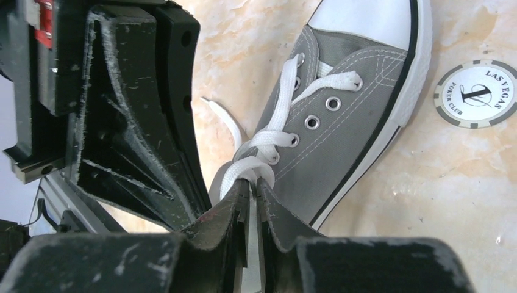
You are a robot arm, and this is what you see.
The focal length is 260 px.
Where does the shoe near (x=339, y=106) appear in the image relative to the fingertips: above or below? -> In the image, the shoe near (x=339, y=106) is above the fingertips.
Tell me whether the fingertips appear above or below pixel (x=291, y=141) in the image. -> The fingertips appear below pixel (x=291, y=141) in the image.
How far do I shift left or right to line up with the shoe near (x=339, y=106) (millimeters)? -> With respect to the gripper tips, the lateral displacement of the shoe near (x=339, y=106) is 53mm right.
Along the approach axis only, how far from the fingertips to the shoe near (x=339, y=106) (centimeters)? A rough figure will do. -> Only counting the approach direction, the shoe near (x=339, y=106) is forward of the fingertip plane by 4cm.
